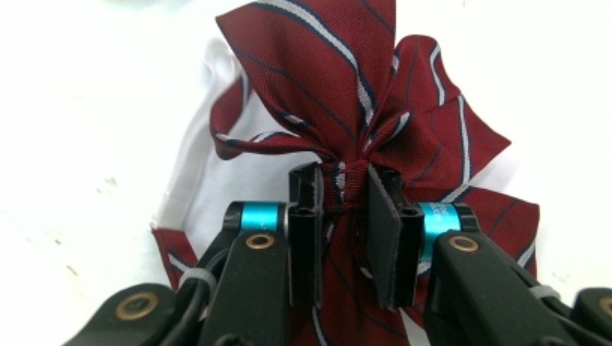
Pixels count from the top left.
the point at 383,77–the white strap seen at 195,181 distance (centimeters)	10.5
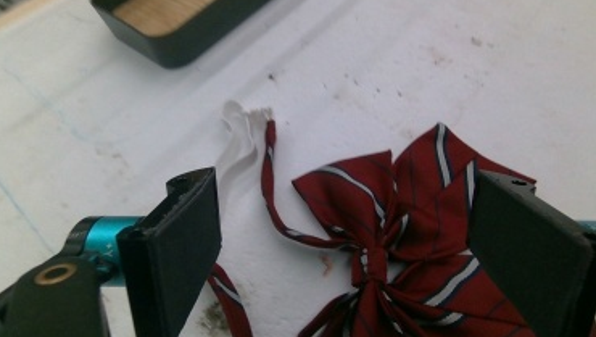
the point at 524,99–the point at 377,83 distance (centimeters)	9.0
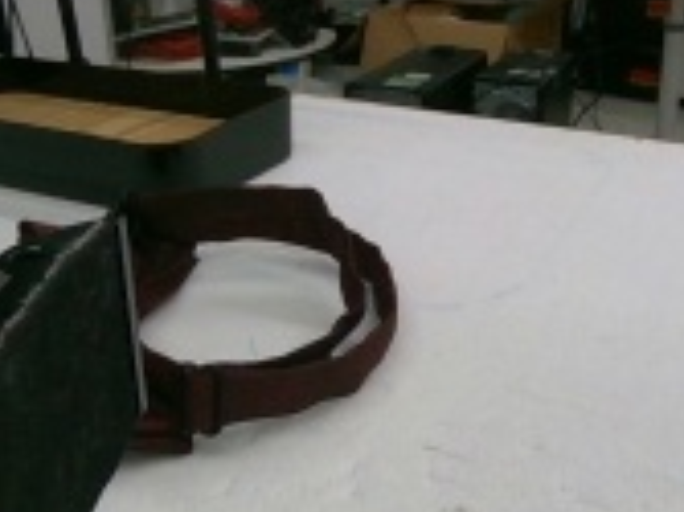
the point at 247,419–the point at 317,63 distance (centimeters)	299.4
